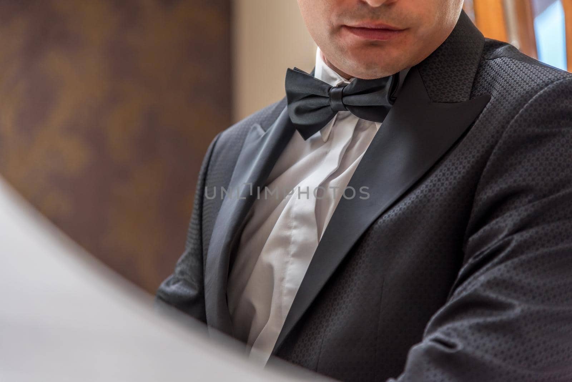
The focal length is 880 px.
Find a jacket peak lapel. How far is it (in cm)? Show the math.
Pixel: (396, 161)
Opposite edges: (274, 353), (480, 35)
Size in pixels = √((480 − 274)² + (353 − 35)²) = 379 px
Real size ≈ 34.4 cm
Distance from the camera = focal length × real size / size in pixels = 880 × 34.4 / 379 = 79.9 cm
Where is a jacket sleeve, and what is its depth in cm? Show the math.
Pixel: (190, 260)
Opposite edges: (182, 310), (218, 135)
Size in pixels = √((218 − 182)² + (310 − 135)²) = 179 px
Real size ≈ 20.7 cm
Distance from the camera = focal length × real size / size in pixels = 880 × 20.7 / 179 = 101.8 cm
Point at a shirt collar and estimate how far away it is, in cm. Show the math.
Pixel: (336, 82)
Opposite edges: (314, 76), (399, 88)
Size in pixels = √((399 − 314)² + (88 − 76)²) = 86 px
Real size ≈ 9.4 cm
Distance from the camera = focal length × real size / size in pixels = 880 × 9.4 / 86 = 96.2 cm
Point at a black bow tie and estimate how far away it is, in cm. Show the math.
Pixel: (336, 99)
Opposite edges: (288, 103), (393, 96)
Size in pixels = √((393 − 288)² + (103 − 96)²) = 105 px
Real size ≈ 11.0 cm
Distance from the camera = focal length × real size / size in pixels = 880 × 11.0 / 105 = 92.2 cm
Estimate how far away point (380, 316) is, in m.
0.763
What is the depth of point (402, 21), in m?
0.801
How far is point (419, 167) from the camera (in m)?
0.782
